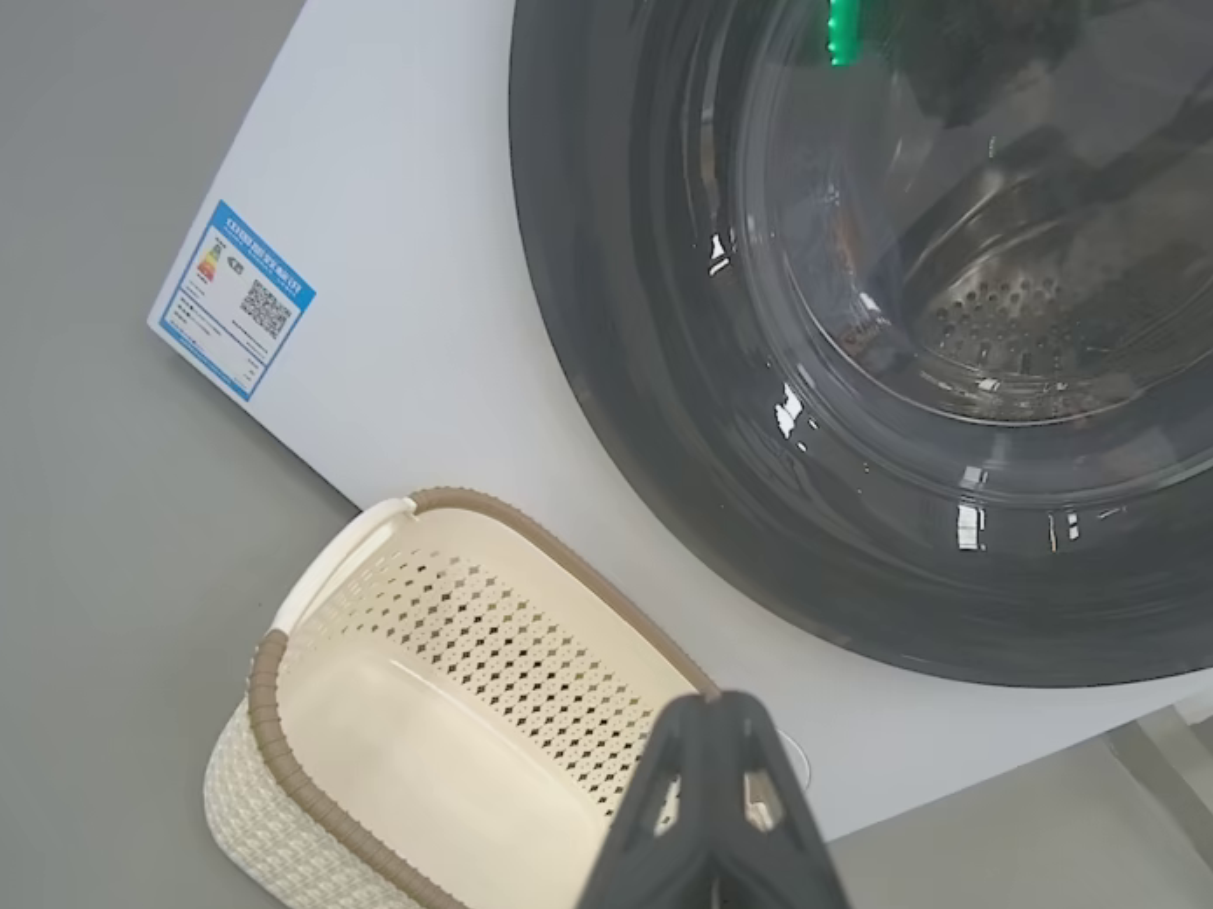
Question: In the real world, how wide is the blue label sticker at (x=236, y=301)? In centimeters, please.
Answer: approximately 6.5 centimeters

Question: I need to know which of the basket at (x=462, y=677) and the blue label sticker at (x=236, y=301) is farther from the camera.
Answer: the basket

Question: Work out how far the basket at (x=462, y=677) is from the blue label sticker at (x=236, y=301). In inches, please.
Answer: approximately 10.1 inches

